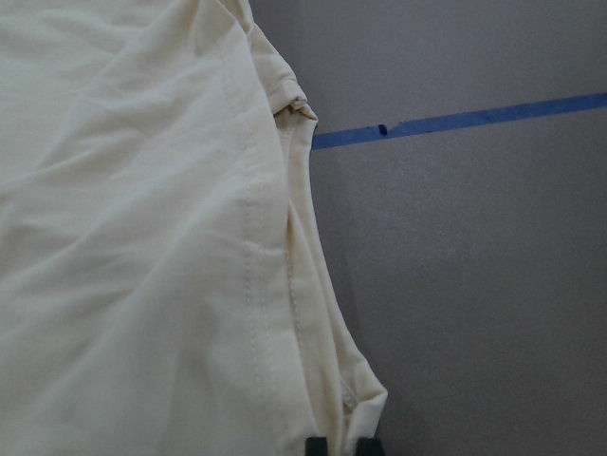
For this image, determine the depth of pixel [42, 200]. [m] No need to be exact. About 0.21 m.
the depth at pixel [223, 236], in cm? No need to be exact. I'd say 19 cm.
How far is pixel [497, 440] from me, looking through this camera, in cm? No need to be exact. Depth: 16 cm.
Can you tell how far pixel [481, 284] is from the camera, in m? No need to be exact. I'd estimate 0.19 m.
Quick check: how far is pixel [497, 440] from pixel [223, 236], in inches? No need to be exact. That's roughly 5 in.
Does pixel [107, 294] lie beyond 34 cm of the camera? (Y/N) N
